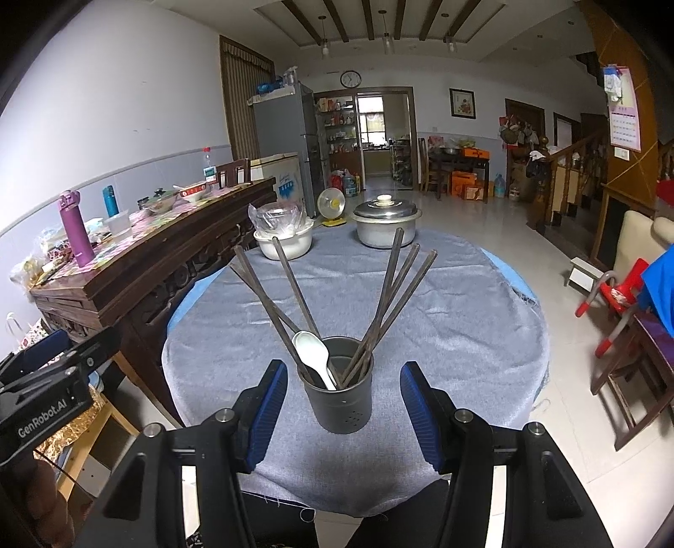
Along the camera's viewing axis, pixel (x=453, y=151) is 3.3 m out.
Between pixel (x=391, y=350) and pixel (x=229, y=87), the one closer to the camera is pixel (x=391, y=350).
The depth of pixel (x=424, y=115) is 3.6 m.
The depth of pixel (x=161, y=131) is 1.3 m.
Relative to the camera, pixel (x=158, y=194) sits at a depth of 0.8 m.
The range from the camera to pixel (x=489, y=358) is 0.4 m.
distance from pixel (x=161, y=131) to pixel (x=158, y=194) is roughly 1.1 m
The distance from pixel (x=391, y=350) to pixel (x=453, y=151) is 4.1 m.
